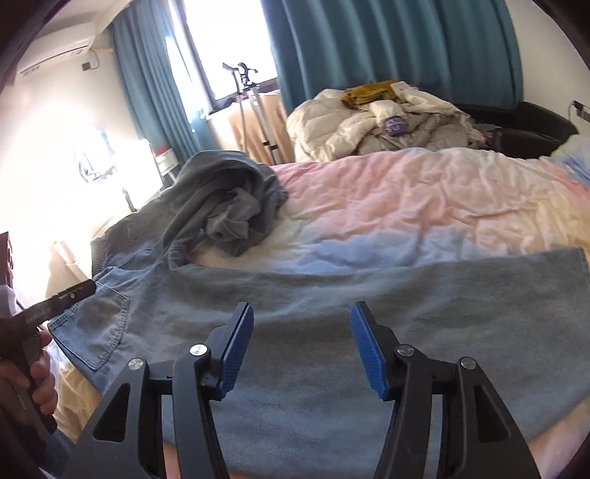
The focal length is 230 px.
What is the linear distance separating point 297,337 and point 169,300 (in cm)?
22.4

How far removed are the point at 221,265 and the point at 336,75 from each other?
131.8 cm

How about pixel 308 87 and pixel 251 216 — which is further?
pixel 308 87

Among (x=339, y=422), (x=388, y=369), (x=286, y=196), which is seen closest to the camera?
(x=388, y=369)

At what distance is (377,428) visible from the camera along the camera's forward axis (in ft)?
0.46

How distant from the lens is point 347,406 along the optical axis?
0.16 metres

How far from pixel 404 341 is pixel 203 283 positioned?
269 mm

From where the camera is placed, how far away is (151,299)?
1.011ft

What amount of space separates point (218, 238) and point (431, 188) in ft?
1.29

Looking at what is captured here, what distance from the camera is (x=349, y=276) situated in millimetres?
279

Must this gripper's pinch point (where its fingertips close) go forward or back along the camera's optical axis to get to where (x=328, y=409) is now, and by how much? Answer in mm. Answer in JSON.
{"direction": "forward", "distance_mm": 35}

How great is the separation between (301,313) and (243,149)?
1.48 meters

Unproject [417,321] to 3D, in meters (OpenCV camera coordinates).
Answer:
(0.124, 0.078, 0.209)

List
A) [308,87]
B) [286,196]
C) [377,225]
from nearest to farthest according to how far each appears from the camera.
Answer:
[377,225] → [286,196] → [308,87]

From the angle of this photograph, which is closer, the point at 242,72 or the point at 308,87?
the point at 242,72

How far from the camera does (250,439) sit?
0.493 feet

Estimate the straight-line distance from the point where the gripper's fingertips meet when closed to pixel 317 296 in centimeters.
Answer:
13.6

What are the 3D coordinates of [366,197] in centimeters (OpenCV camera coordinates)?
(12.3, -9.4, 40.1)

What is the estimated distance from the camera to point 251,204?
37.4 cm

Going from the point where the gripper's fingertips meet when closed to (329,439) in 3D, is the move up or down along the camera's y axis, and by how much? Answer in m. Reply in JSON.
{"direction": "down", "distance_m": 0.129}

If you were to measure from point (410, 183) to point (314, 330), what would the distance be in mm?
326

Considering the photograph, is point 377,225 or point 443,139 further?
point 443,139

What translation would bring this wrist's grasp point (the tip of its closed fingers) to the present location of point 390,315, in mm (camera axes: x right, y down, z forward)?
(96, 37, 93)

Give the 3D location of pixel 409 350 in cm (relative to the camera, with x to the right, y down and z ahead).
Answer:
(4.2, 3.9, 7.3)

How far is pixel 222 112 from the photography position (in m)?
1.34

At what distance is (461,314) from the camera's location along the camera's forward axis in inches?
7.68

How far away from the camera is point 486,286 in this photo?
203mm
